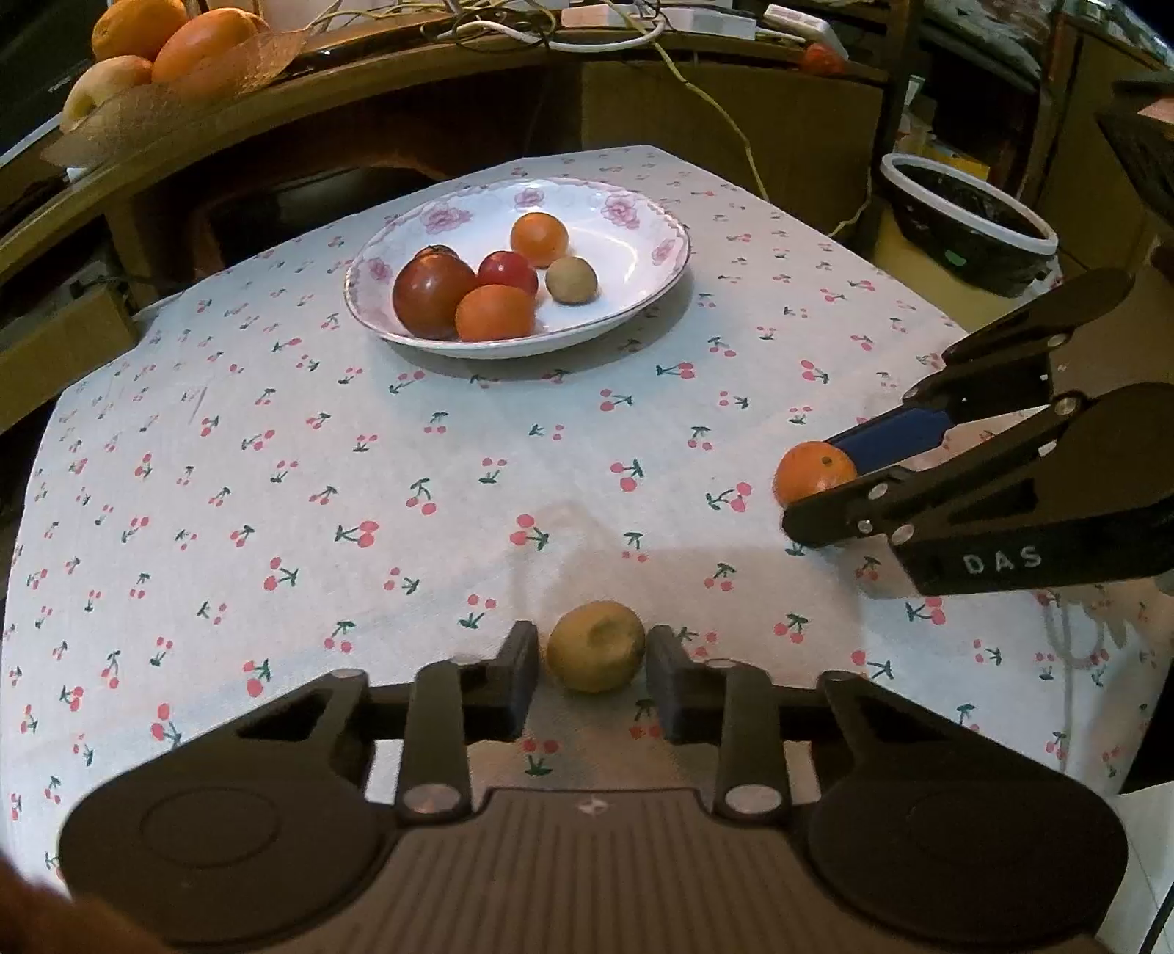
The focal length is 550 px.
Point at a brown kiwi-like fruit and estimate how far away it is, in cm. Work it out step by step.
Location: (596, 646)
Edges: (595, 601), (595, 694)
Size in pixels = 694 − 601 = 93 px
True size ≈ 2.6 cm
Depth = focal length × true size ÷ size in pixels = 550 × 2.6 ÷ 93 = 15.4 cm
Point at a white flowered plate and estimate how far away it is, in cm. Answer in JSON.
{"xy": [660, 253], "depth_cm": 26.7}
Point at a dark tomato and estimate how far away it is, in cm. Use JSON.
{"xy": [434, 293], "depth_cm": 22.2}
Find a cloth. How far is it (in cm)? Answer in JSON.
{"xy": [366, 478], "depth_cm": 21.0}
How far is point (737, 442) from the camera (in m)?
0.216
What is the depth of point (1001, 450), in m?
0.106
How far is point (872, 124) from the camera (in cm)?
50.6
